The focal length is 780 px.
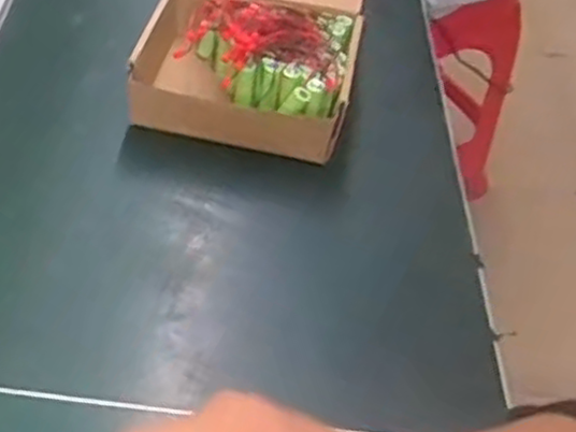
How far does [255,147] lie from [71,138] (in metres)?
0.15

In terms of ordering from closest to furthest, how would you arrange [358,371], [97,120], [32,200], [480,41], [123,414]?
[123,414], [358,371], [32,200], [97,120], [480,41]

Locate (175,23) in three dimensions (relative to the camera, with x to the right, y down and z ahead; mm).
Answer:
(-96, -166, 666)

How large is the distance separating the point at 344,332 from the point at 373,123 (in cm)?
22.1

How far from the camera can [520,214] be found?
165.4cm

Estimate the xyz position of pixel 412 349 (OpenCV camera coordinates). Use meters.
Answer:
(0.074, 0.083, 0.509)

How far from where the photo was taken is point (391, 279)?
1.778 feet

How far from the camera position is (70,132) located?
0.61m

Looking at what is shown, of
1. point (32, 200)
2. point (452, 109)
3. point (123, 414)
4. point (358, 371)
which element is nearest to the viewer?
point (123, 414)

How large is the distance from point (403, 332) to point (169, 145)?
0.761ft

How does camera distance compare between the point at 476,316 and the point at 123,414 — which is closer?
the point at 123,414

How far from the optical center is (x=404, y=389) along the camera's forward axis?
0.49 metres

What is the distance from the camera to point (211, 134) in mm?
610

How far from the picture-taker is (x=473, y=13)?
4.224ft

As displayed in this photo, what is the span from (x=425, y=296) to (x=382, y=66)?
0.24 m

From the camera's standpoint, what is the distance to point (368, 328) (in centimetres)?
51.5

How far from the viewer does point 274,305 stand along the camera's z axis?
523 mm

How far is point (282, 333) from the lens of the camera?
50.7cm

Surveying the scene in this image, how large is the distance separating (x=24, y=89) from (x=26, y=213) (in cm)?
13.6

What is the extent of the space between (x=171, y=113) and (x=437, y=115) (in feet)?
0.75

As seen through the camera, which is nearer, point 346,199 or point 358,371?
point 358,371

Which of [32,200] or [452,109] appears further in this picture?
[452,109]

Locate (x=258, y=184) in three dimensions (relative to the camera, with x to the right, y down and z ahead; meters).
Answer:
(-0.023, -0.024, 0.601)
